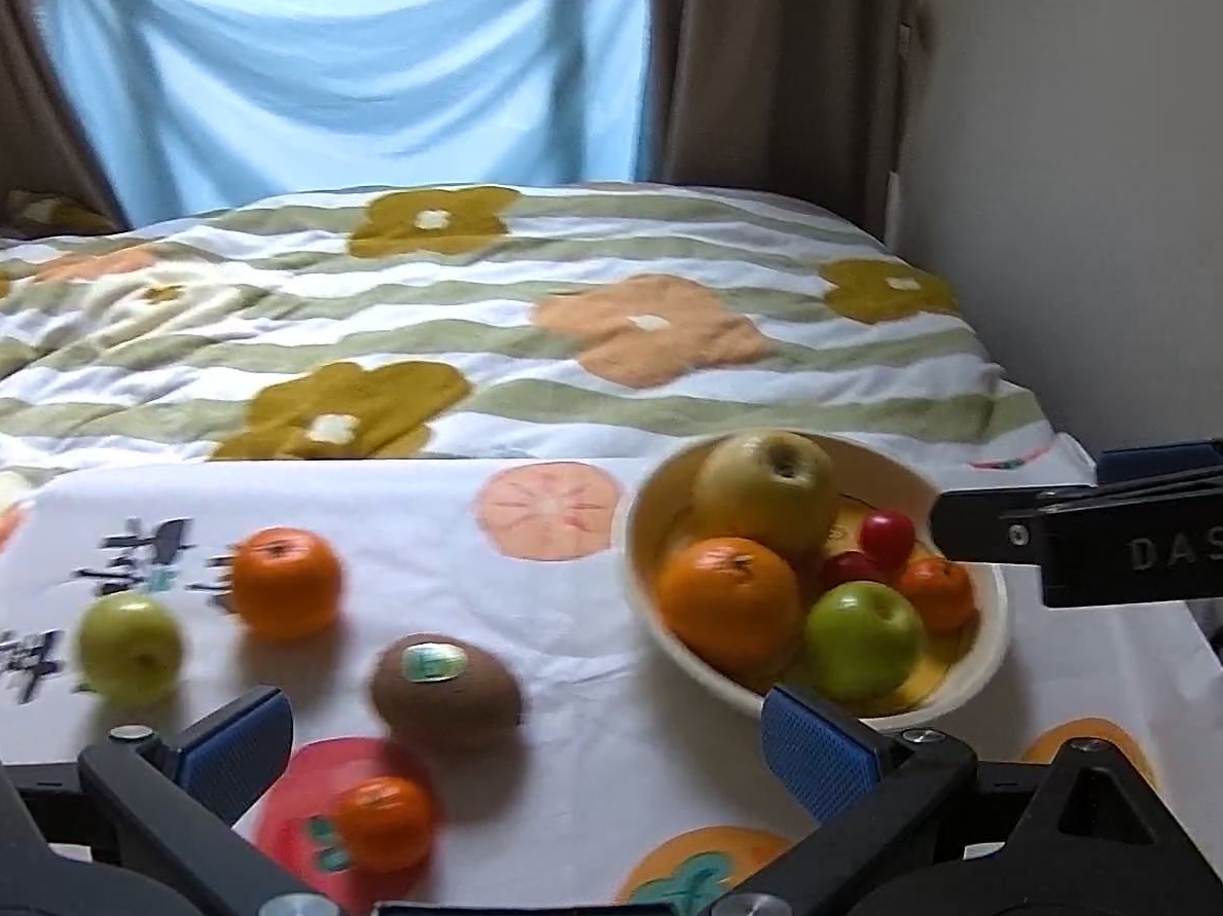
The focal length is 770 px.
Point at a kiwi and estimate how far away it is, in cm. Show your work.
Position in the image: (446, 693)
Endpoints: (375, 669), (520, 722)
Size in the image = sqrt((520 - 375)^2 + (722 - 669)^2) = 154 px
Physical size: about 6.1 cm
Distance = focal length * physical size / size in the image = 770 * 6.1 / 154 = 30.5 cm
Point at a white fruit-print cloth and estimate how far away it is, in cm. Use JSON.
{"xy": [591, 763], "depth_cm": 30.3}
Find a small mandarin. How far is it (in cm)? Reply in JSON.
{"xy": [386, 821], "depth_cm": 25.7}
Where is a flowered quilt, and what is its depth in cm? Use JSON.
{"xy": [435, 331], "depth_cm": 91.4}
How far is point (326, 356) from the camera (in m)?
0.90
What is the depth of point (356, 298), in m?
1.01
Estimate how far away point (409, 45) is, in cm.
134.1
